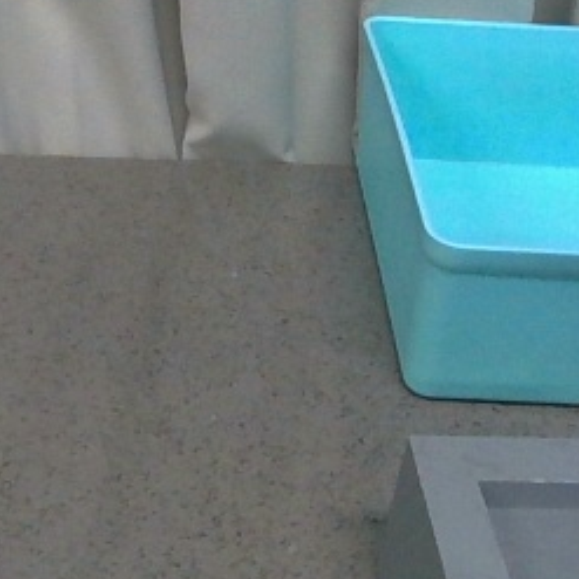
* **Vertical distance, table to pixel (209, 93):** 60mm.
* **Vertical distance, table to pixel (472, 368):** 27mm.
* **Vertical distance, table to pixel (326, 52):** 78mm.
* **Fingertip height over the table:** 264mm.
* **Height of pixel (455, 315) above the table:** 61mm.
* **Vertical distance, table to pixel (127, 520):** 0mm.
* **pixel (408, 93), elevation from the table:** 55mm.
